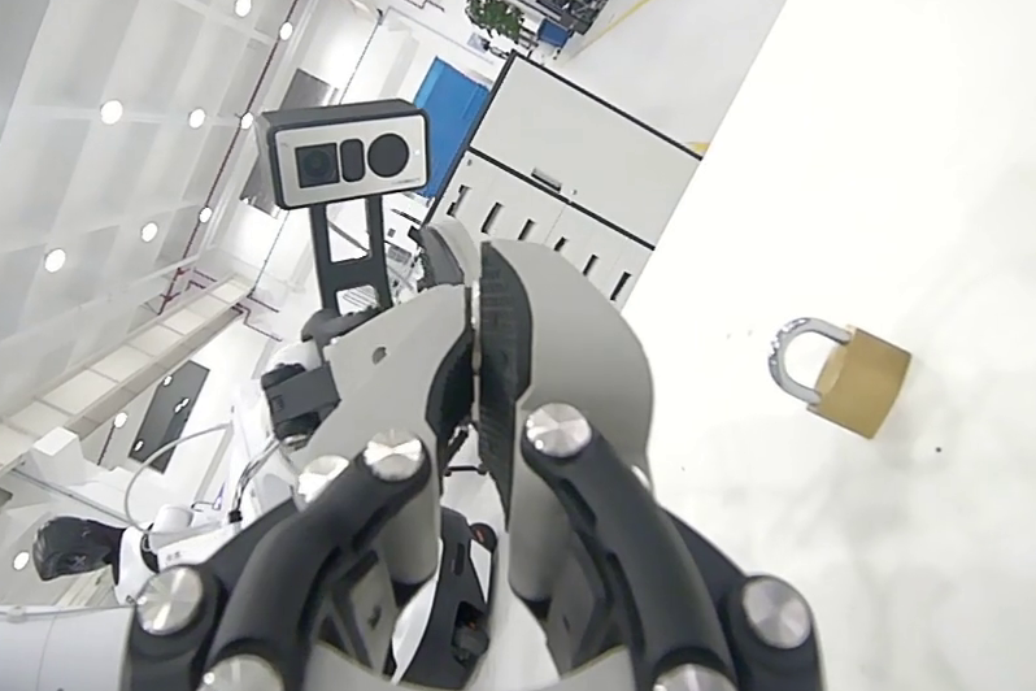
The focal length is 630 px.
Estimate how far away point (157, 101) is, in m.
5.126
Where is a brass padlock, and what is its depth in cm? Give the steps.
Position in the image: (861, 379)
Opposite edges: (814, 413), (854, 329)
Size in pixels = √((854 - 814)² + (413 - 329)²) = 93 px
True size ≈ 4.2 cm
Depth = focal length · true size / size in pixels = 630 · 4.2 / 93 = 28.5 cm
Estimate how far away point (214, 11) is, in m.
5.264
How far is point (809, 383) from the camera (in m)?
0.330
